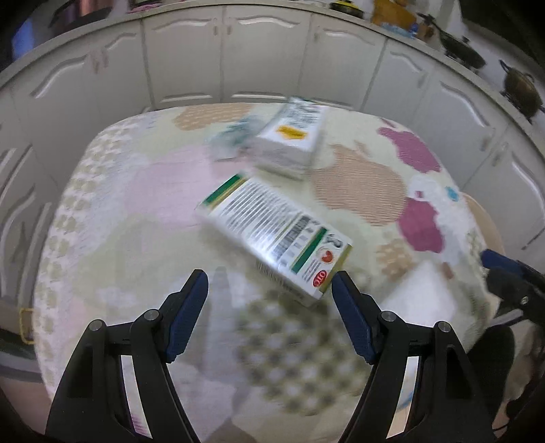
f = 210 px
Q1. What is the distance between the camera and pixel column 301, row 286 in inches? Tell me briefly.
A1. Its depth is about 4.6 inches.

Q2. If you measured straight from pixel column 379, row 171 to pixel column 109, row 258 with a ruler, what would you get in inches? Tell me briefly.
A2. I'd say 12.0 inches.

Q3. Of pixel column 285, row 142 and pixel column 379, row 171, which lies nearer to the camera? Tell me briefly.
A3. Pixel column 285, row 142 is closer to the camera.

